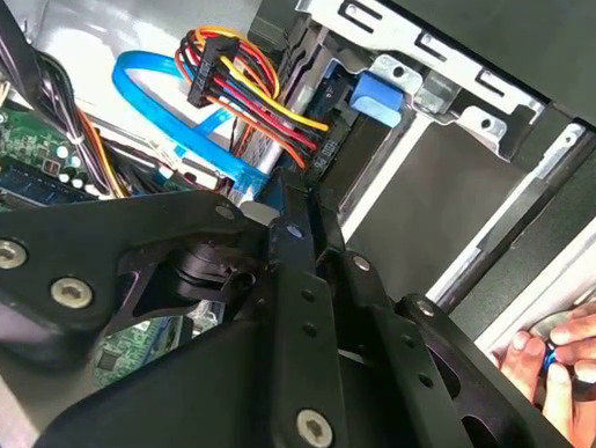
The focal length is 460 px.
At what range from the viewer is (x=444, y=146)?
0.25 meters

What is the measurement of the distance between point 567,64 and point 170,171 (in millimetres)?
195

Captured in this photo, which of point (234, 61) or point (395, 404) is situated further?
point (234, 61)

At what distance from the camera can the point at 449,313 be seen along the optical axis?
6.98 inches

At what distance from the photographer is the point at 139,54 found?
0.17 m

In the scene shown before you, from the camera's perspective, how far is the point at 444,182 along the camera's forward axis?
236mm

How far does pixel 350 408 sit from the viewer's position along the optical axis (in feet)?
0.26

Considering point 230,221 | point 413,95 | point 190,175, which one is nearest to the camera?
point 230,221

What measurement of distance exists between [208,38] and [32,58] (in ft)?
0.27

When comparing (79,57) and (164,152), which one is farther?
(79,57)

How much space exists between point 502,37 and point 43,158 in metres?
0.28

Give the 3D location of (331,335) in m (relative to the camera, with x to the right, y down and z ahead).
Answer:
(0.006, 0.020, 0.083)

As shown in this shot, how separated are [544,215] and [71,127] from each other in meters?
0.21

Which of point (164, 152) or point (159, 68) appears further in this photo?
point (164, 152)

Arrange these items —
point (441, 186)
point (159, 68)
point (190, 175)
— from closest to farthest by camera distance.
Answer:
point (159, 68)
point (441, 186)
point (190, 175)

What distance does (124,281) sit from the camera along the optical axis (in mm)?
91

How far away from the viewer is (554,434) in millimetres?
93

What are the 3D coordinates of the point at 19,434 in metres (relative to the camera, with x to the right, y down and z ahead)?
(-0.037, 0.028, 0.058)

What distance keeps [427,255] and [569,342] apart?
0.25 m

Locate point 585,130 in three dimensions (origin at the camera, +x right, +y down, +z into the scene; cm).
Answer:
(9.1, -3.0, 15.1)

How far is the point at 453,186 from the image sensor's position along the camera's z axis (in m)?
0.23

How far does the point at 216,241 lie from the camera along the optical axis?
0.344 ft

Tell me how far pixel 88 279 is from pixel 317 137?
106 mm
